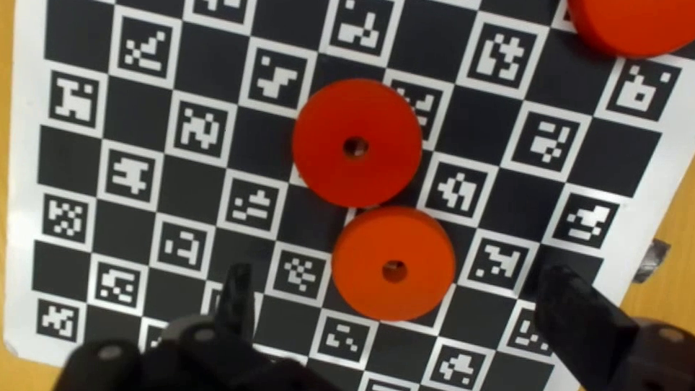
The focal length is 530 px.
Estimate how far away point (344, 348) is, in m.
0.182
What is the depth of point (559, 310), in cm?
14.7
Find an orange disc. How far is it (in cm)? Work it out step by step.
Position in the image: (357, 142)
Endpoints: (293, 143), (422, 143)
Size in pixels = 422 - 293 = 129 px
Real size ≈ 3.6 cm
Depth = focal length · real size / size in pixels = 530 · 3.6 / 129 = 14.8 cm
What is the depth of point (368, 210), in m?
0.162
